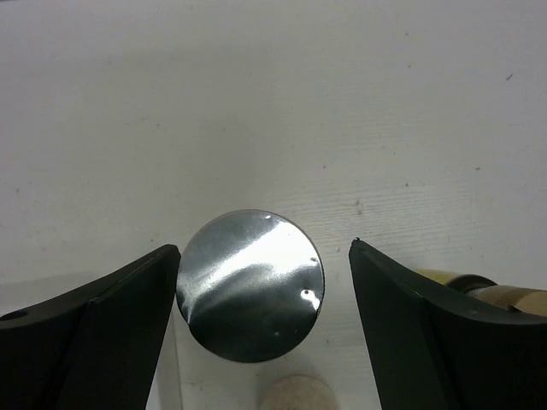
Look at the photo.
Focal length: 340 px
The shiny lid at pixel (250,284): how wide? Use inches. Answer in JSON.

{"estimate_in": 2.2}

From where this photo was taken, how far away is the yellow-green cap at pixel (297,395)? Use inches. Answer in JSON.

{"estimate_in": 9.9}

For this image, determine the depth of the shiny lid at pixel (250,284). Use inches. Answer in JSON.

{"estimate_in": 5.0}

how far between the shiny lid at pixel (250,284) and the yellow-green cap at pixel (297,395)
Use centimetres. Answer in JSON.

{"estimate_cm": 16.9}

